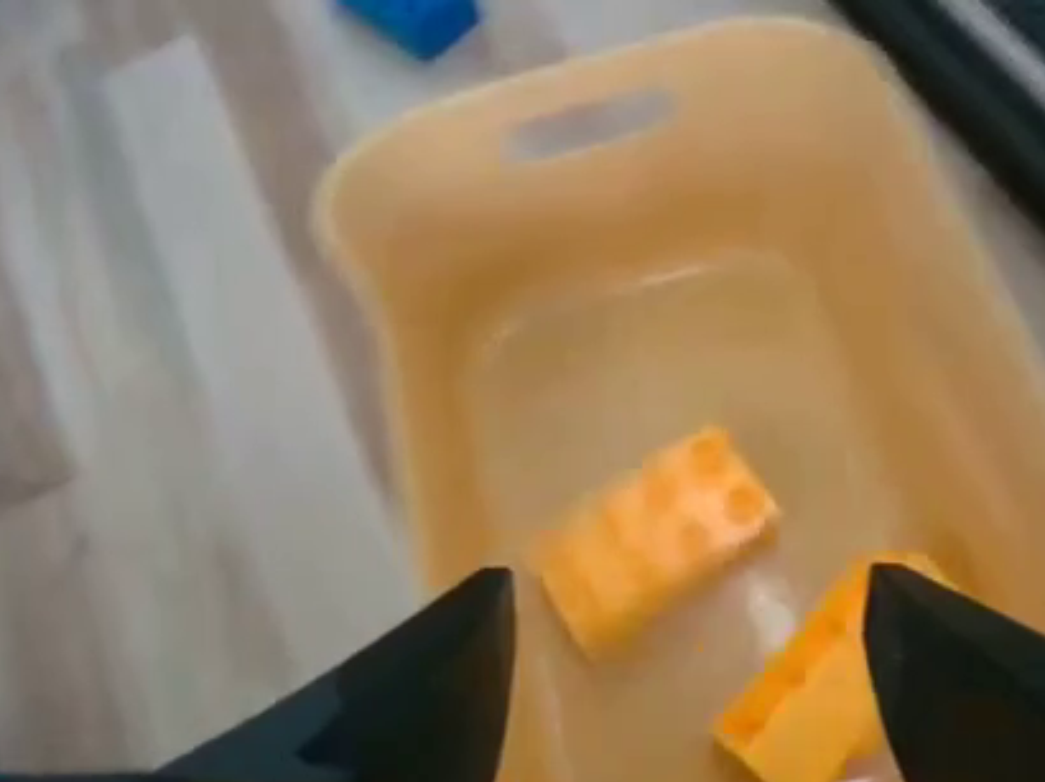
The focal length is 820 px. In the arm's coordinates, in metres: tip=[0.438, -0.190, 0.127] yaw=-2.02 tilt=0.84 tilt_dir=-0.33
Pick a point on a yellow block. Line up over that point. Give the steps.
Yellow block: pixel (661, 531)
Where the gripper would land: (712, 731)
Gap right in the picture ~ -0.011 m
Gap up in the picture ~ 0.051 m
Picture right, in the arm's axes = (cos(yaw), sin(yaw)) = (cos(-2.02), sin(-2.02)) = (-0.434, -0.901)
Picture up, in the arm's axes = (-sin(yaw), cos(yaw)) = (0.901, -0.434)
Move = gap right * picture right + gap up * picture up = -0.011 * (-0.434, -0.901) + 0.051 * (0.901, -0.434) = (0.051, -0.012) m
Target = tip + move = (0.438, -0.190) + (0.051, -0.012) = (0.489, -0.202) m
Length of the move = sqrt(0.051**2 + (-0.012)**2) = 0.052 m
Lined up before moving (within 0.02 m)? 0.052 >= 0.02, so no
